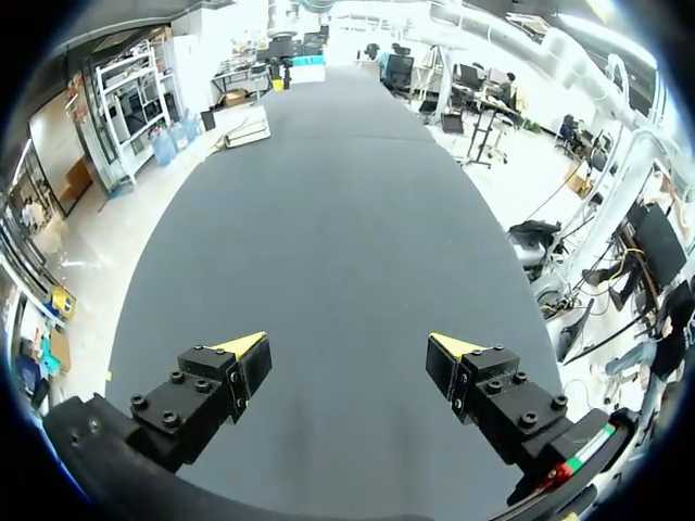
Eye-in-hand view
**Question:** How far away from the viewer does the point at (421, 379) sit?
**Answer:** 8.7 in

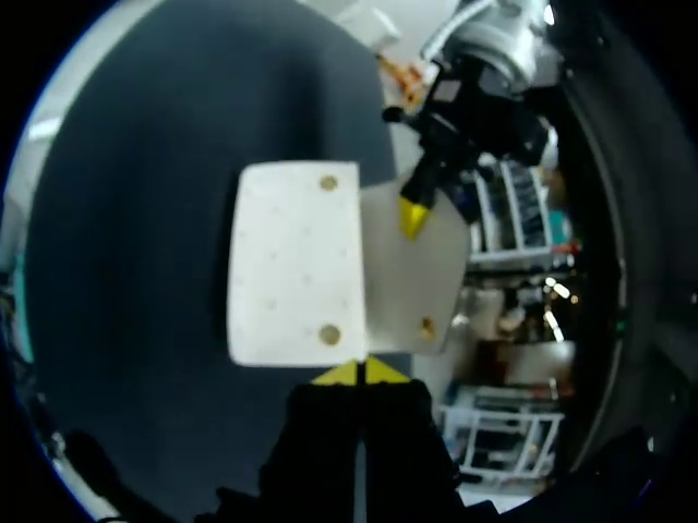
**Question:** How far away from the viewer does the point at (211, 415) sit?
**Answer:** 7.2 in

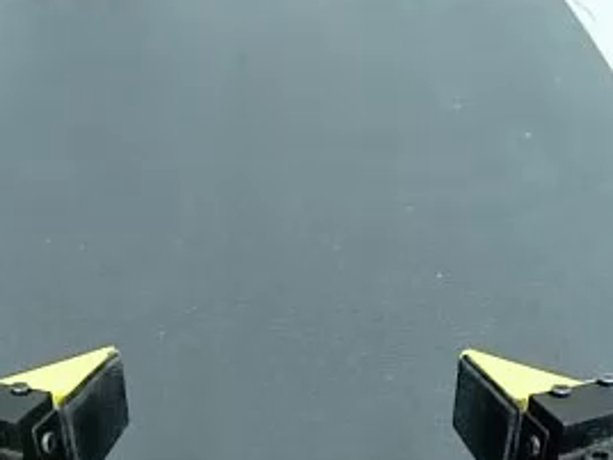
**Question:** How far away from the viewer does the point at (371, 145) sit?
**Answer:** 12.1 in

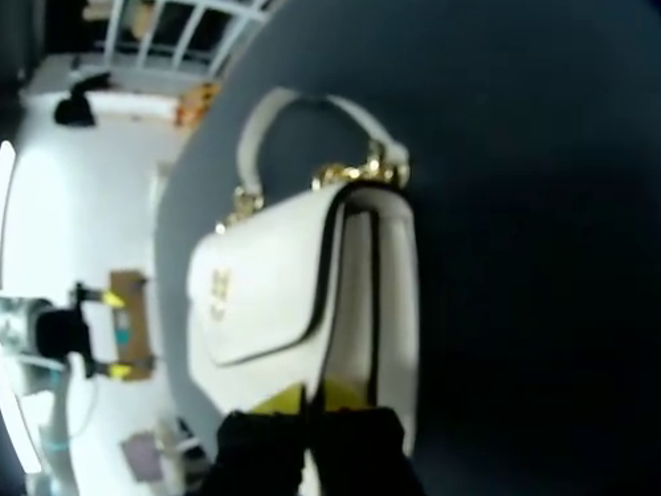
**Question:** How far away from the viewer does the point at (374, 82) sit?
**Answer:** 5.7 in

